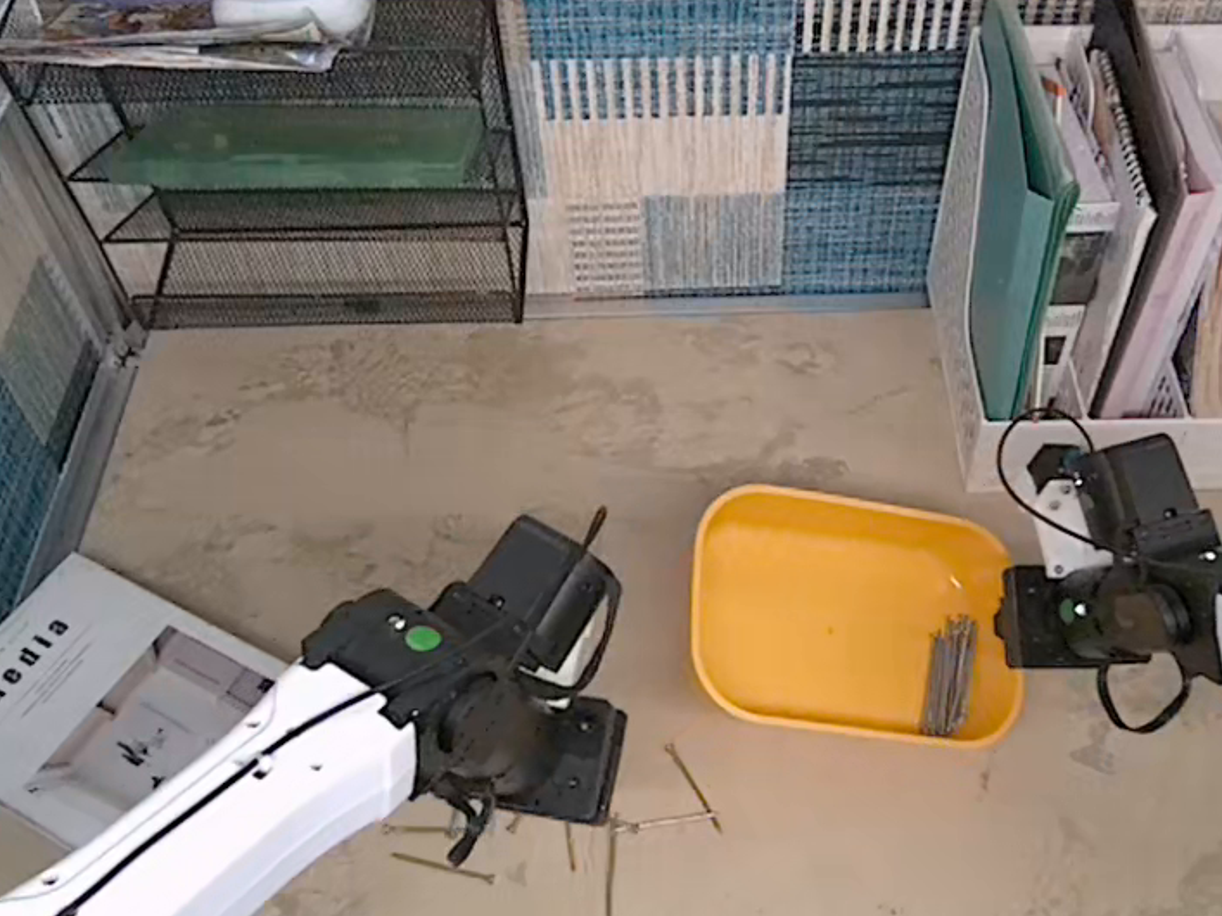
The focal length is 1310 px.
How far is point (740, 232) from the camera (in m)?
1.21
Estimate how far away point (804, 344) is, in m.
1.20
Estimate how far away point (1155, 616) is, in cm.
69.9
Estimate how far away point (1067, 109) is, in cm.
101.4
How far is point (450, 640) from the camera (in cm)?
58.0
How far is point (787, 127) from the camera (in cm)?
112.6
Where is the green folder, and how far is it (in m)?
(1027, 185), 0.868 m
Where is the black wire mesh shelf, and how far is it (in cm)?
(248, 130), 107.2 cm
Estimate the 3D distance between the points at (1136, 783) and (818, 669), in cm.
23.9
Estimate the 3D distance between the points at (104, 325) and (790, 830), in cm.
79.0
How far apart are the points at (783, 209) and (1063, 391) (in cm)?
30.2
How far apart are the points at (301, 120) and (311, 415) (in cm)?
25.3
